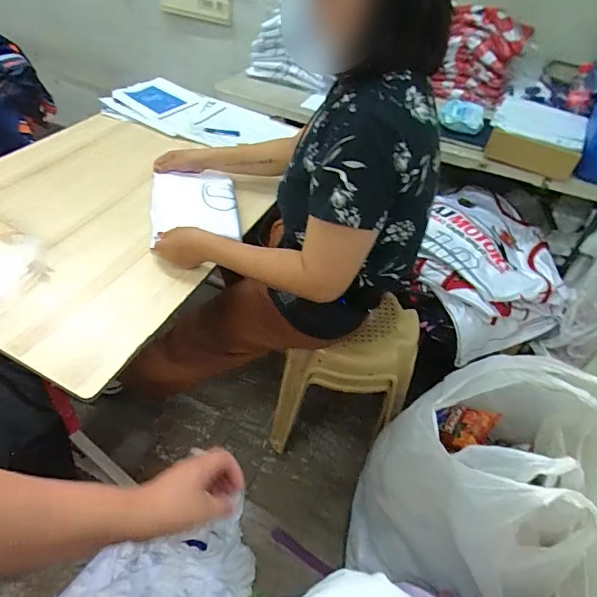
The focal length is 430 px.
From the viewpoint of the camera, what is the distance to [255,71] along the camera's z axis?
4.504 ft

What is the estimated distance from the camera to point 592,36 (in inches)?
51.64

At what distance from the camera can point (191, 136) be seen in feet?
3.943

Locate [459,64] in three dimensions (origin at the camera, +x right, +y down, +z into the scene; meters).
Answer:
(0.487, -0.712, 1.314)

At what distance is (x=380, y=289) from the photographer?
835mm

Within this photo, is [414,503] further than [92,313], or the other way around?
[414,503]

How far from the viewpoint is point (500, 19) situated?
120.5 centimetres

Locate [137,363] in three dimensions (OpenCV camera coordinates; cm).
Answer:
(-42.7, 17.0, 112.9)

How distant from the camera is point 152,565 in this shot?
997 mm

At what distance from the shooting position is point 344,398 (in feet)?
4.443

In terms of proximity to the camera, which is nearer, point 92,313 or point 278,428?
point 92,313

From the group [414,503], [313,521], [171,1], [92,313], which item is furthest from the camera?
[171,1]

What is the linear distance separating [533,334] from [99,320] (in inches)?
41.48

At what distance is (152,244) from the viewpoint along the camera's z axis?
0.841m

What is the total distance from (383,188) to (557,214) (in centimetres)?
101.2

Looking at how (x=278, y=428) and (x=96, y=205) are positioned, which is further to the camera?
(x=278, y=428)

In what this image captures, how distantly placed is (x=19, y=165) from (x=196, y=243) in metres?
0.577

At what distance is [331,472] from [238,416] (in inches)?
12.42

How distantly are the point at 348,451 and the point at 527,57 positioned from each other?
136.6 cm

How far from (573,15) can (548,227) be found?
0.628 metres

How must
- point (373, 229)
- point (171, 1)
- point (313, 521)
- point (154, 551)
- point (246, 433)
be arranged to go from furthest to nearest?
point (171, 1) > point (246, 433) > point (313, 521) > point (154, 551) > point (373, 229)

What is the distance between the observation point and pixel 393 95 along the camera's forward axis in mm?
601

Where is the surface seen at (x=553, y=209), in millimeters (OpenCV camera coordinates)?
(789, -278, 1374)
